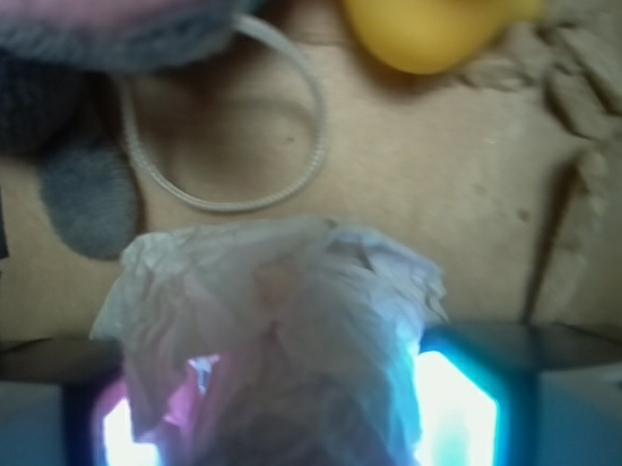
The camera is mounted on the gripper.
What's the distance to the point at (x=31, y=328) from the camera position? Answer in a sentence.
The depth is 57 mm.
What is the distance between the camera and the point at (x=190, y=210)? Answer in a sentence.
Its depth is about 57 mm.
What's the camera depth reading for the point at (x=578, y=235)? Answer in a sentence.
The depth is 63 mm.
please estimate depth for the point at (x=29, y=300)
Tell me briefly.
57 mm.
